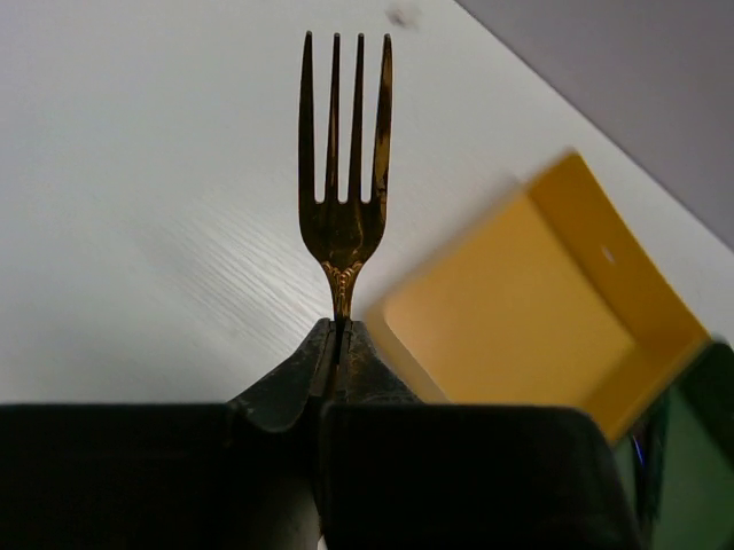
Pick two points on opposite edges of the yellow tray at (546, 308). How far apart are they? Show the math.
Actual size ≈ 18.6 cm
Edges: (467, 236), (622, 435)
Size in pixels = √((622 − 467)² + (435 − 236)²) = 252 px
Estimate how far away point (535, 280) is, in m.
0.385
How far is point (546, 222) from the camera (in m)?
0.395
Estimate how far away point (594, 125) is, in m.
0.432
